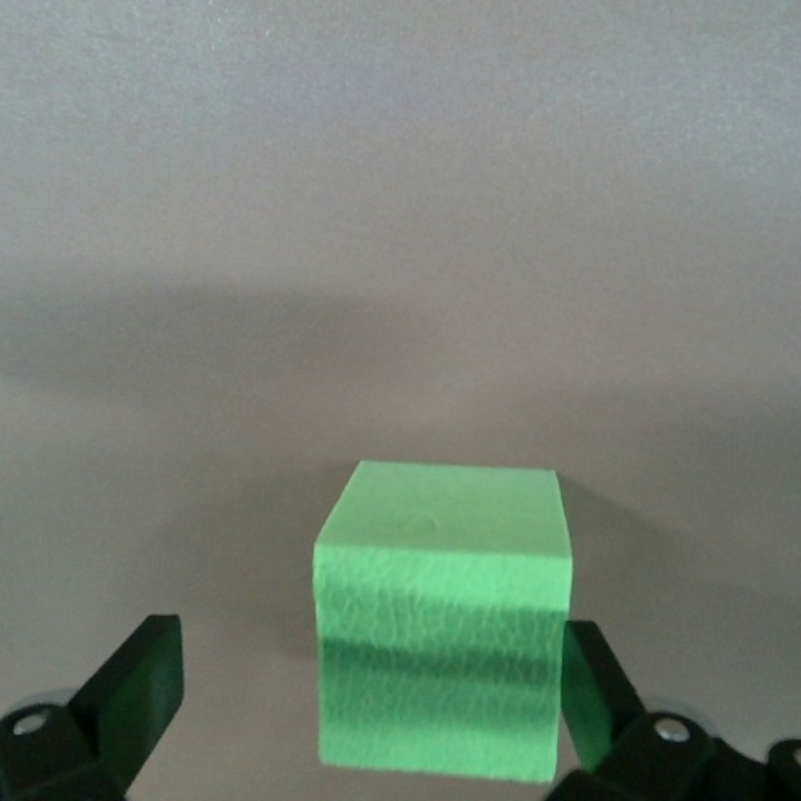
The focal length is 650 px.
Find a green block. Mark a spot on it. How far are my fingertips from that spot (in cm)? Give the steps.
Where the fingertips would meet: at (373, 652), depth ≈ 16.4 cm
Green block: at (444, 563), depth ≈ 13.8 cm
Forward = object depth − fingertip depth = 13.8 − 16.4 = -2.6 cm
Right of the fingertips ≈ 1.7 cm
Down from the fingertips ≈ -2.9 cm
Distance = √(forward² + right² + down²) = √((-2.6)² + 1.7² + (-2.9)²) = 4.2 cm
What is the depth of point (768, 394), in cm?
18.2
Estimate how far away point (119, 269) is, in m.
0.189
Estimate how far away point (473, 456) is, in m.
0.195
